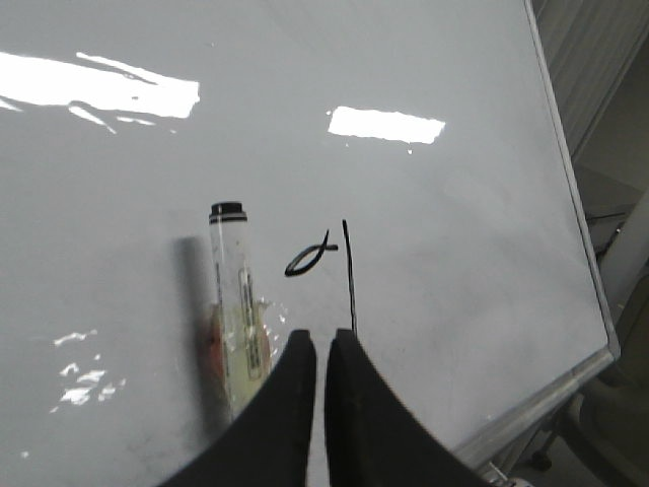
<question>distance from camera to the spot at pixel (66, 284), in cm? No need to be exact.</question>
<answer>18 cm</answer>
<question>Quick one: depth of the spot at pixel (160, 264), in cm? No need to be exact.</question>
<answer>21 cm</answer>
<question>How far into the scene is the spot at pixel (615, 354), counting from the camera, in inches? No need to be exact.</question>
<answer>23 in</answer>
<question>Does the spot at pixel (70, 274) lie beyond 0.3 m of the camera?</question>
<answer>No</answer>
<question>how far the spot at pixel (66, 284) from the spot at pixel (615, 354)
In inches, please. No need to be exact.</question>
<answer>24 in</answer>
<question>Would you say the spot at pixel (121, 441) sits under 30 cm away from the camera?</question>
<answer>Yes</answer>
